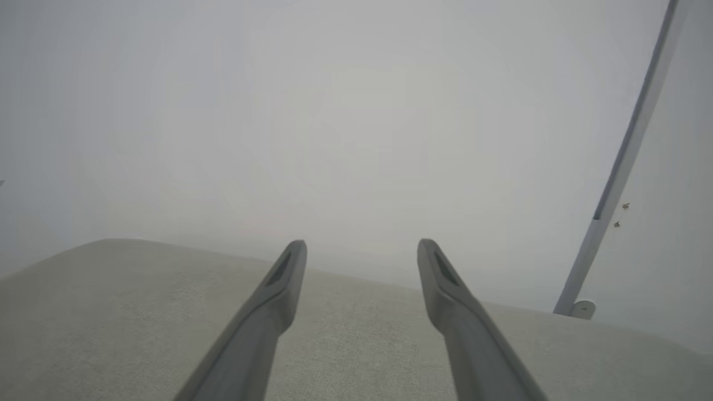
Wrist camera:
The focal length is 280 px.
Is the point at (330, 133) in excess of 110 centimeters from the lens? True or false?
False
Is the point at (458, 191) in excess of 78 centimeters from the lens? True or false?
False
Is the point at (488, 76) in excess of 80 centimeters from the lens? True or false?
False
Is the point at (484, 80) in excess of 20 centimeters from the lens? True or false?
True
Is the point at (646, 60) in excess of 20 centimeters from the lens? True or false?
True
